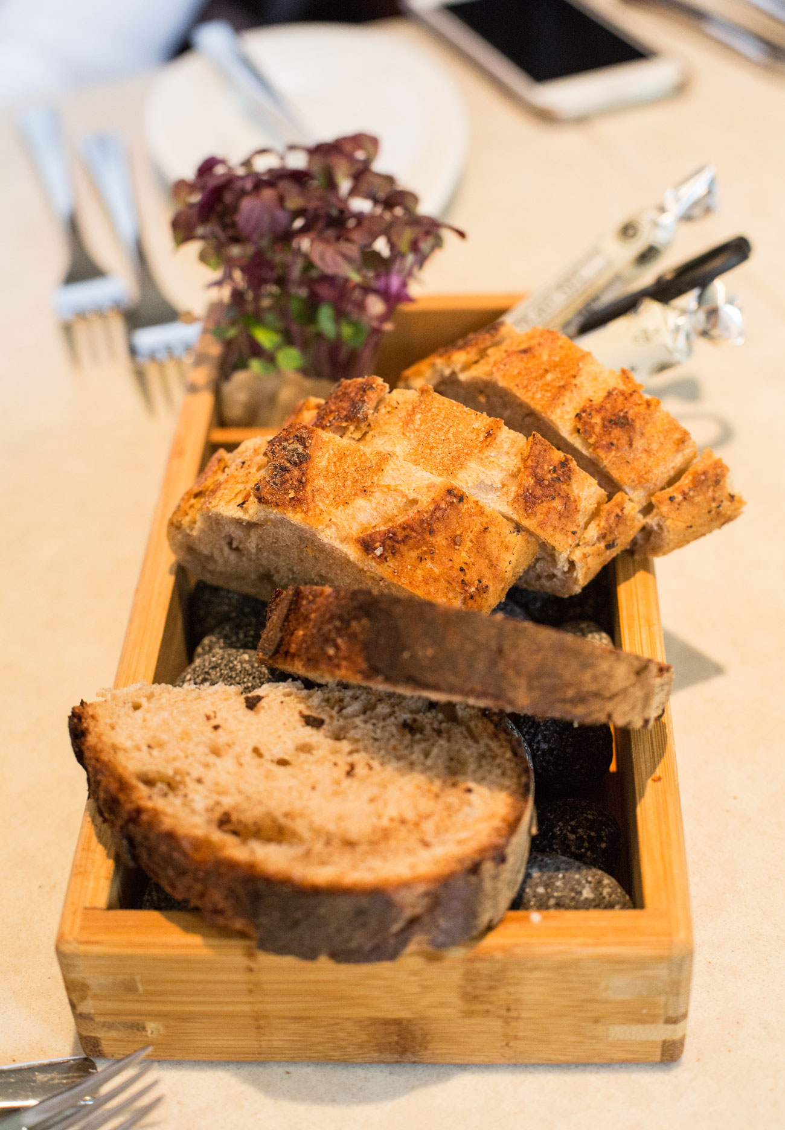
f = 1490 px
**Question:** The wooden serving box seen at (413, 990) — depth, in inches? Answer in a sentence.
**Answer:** The distance between the camera and the wooden serving box seen at (413, 990) comes out to 14.6 inches.

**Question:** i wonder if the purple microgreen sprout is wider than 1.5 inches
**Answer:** yes

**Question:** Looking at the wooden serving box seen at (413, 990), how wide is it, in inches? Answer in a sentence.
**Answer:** To fit around the wooden serving box seen at (413, 990), the fingers should spread 6.5 inches.

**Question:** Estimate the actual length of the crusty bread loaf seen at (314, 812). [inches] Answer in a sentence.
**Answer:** The maximum extent of the crusty bread loaf seen at (314, 812) is roughly 4.5 inches.

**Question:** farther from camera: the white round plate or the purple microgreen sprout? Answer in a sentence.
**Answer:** In terms of distance to the camera, between the white round plate and the purple microgreen sprout the larger belongs to the white round plate.

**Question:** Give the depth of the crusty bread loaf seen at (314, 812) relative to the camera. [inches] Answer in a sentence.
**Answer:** By my estimate, the crusty bread loaf seen at (314, 812) is 14.8 inches from the camera.

